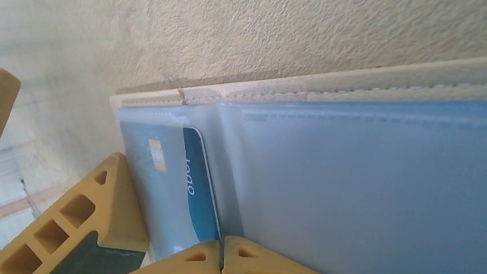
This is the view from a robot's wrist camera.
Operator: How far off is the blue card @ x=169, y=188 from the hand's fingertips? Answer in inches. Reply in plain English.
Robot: The blue card @ x=169, y=188 sits 1.2in from the gripper's fingertips.
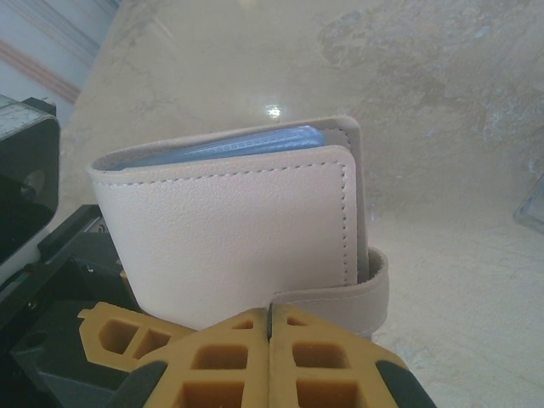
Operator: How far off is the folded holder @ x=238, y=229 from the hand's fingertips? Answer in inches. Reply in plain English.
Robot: The folded holder @ x=238, y=229 sits 1.1in from the gripper's fingertips.
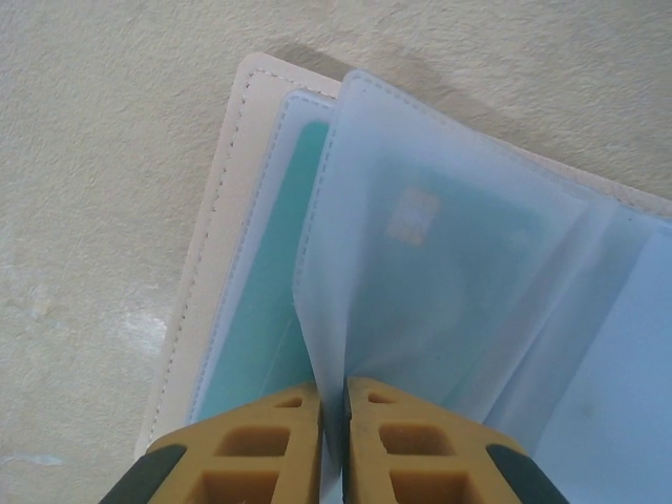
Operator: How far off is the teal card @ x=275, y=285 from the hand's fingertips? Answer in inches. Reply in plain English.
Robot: The teal card @ x=275, y=285 sits 1.2in from the gripper's fingertips.
